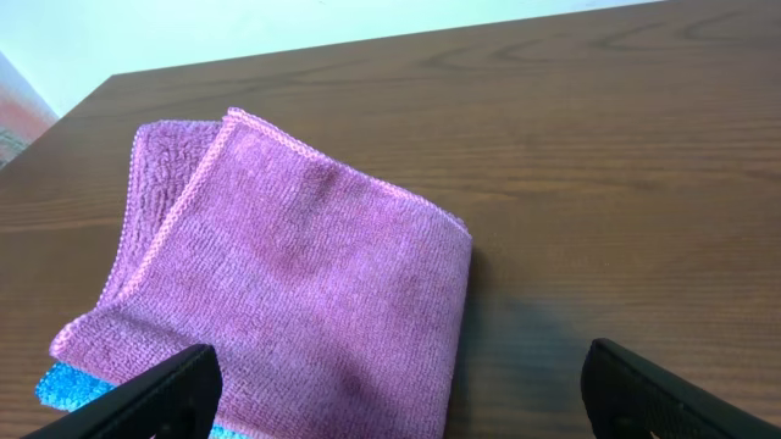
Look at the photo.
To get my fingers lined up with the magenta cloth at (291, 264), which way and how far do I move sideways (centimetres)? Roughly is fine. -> Just about 4 cm to the left.
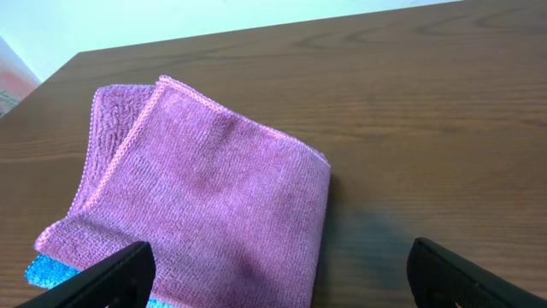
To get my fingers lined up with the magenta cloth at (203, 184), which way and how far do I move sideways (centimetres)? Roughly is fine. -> Just about 4 cm to the left.
